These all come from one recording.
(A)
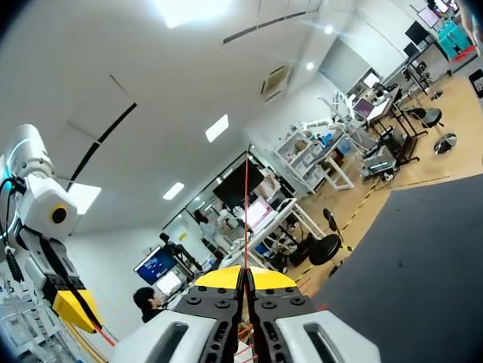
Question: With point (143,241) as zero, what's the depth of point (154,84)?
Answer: -2.58 metres.

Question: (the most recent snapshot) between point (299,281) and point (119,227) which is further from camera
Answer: Point (119,227).

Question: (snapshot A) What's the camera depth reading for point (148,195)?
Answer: 3.67 metres.

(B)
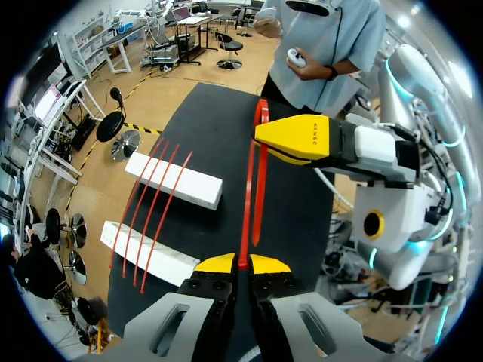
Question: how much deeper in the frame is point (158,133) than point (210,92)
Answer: 0.76 metres.

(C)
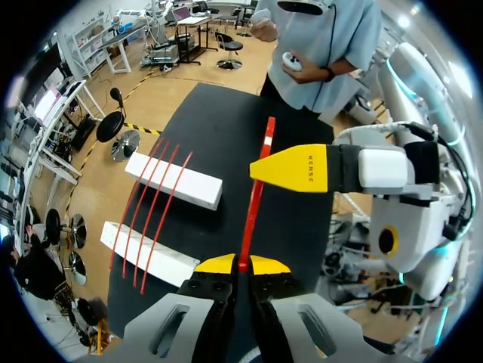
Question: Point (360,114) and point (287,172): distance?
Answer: 2.46 metres.

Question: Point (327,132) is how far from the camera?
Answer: 0.64 metres.

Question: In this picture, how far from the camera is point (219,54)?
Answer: 1.96 metres.

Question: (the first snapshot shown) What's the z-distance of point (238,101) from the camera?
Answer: 3.39 metres.

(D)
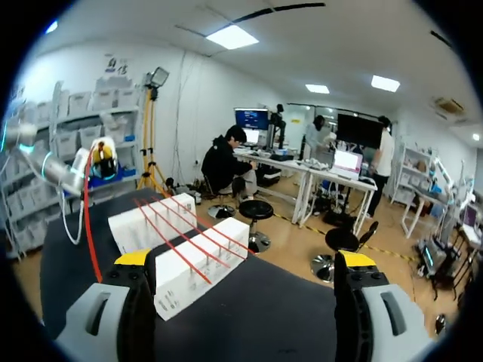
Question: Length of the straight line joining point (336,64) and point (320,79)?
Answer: 1.00 metres.

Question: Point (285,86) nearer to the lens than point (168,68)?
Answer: Nope.

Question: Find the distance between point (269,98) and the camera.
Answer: 4.54 metres.

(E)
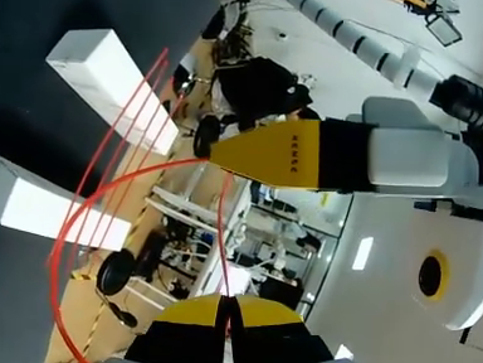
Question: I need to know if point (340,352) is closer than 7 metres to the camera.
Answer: Yep.

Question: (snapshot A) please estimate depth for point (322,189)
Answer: 4.04 metres.

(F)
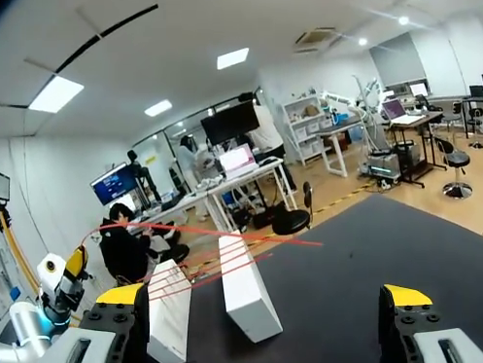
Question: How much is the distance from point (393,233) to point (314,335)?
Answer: 0.32 metres.

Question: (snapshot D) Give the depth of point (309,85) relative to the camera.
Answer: 3.53 metres.

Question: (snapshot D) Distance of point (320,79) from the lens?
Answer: 2.90 metres.

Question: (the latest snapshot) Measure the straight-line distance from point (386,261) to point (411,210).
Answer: 0.22 metres.

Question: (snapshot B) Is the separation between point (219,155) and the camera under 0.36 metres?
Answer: Nope.

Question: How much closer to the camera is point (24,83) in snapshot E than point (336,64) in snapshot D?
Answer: 1.70 metres.

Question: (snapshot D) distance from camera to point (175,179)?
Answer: 2.73 metres.

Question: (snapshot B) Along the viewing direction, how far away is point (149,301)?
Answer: 0.34 metres.

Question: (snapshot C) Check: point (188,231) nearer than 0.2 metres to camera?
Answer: Nope.

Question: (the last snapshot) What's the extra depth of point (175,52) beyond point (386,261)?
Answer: 2.03 metres.

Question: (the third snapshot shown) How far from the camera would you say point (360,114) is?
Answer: 1.65 metres.

